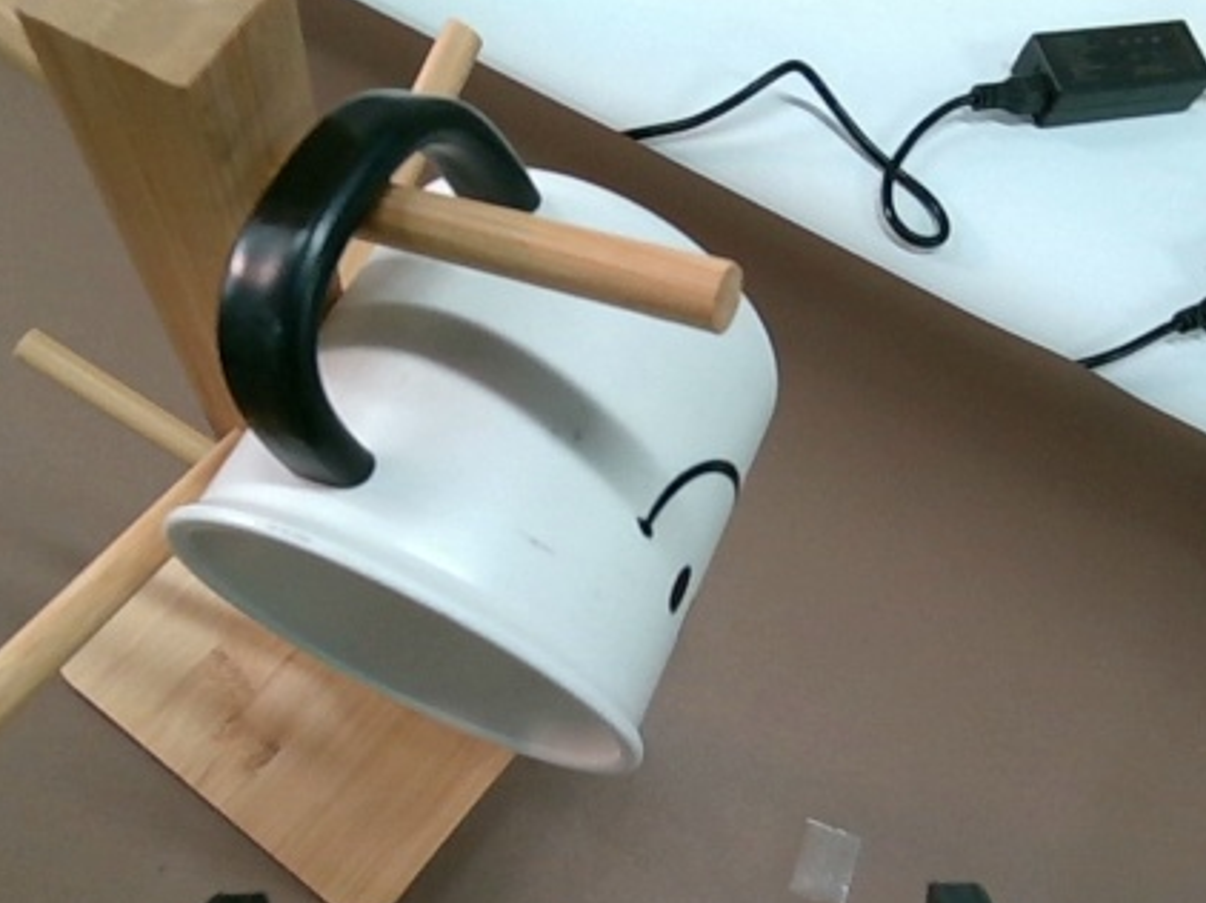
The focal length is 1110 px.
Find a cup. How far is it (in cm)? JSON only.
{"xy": [478, 490], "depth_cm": 17.1}
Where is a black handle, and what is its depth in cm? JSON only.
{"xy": [332, 181], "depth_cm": 14.4}
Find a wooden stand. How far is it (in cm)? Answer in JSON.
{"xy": [161, 38], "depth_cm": 13.8}
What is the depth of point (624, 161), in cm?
55.8
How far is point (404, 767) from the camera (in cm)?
41.8
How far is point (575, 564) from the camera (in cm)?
17.5
